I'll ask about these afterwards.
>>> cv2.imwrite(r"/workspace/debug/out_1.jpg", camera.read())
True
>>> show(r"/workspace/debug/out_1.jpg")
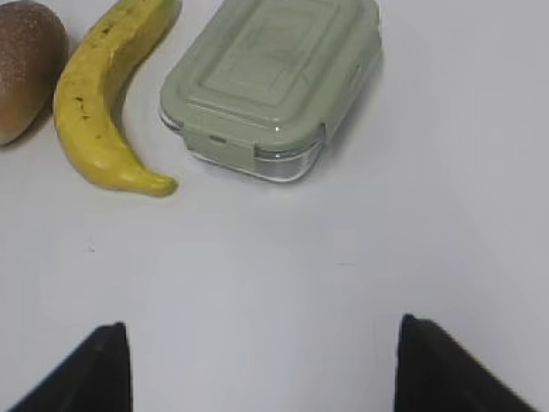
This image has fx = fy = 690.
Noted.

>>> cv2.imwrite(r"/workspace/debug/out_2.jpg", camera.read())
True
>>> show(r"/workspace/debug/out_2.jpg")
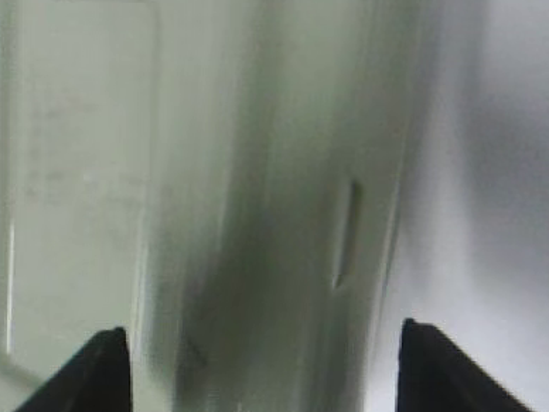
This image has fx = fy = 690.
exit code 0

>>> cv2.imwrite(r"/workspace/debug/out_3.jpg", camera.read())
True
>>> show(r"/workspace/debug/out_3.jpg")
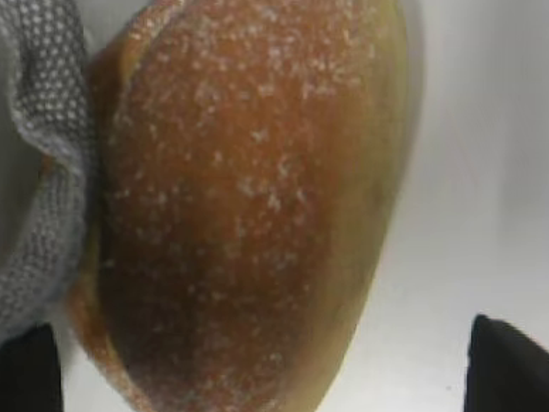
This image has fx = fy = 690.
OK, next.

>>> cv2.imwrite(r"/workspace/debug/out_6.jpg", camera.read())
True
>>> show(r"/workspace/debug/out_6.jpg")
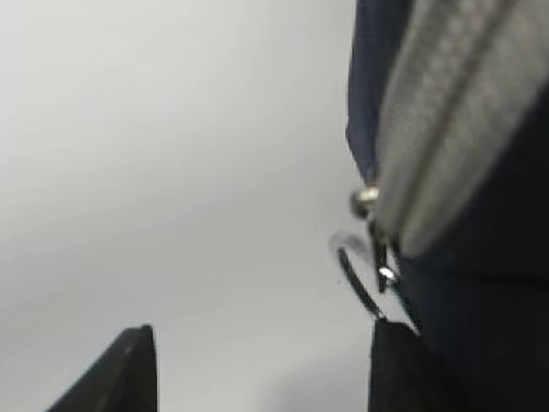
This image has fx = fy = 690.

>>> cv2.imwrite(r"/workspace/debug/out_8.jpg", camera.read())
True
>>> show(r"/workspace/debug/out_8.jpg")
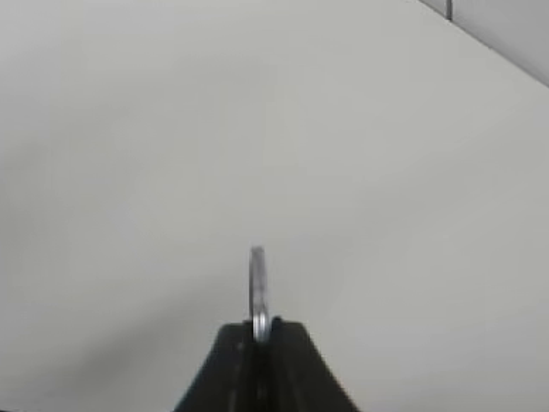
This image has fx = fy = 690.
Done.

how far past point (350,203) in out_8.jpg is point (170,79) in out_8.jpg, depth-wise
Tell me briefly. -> 104 millimetres, approximately.
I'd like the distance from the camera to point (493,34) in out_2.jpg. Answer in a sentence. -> That's 156 millimetres.
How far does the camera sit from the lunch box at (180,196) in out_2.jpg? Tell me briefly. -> Roughly 129 millimetres.
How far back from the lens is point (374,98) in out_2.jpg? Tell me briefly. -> Around 127 millimetres.
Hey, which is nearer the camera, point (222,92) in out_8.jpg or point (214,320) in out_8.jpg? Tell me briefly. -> Point (214,320) in out_8.jpg, I think.
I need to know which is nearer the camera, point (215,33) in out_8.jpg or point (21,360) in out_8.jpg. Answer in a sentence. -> Point (21,360) in out_8.jpg is nearer.
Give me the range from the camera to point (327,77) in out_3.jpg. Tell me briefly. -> Around 132 millimetres.
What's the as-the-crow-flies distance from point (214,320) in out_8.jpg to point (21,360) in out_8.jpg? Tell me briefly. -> Close to 108 millimetres.
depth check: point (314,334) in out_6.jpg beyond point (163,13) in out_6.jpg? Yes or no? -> No.
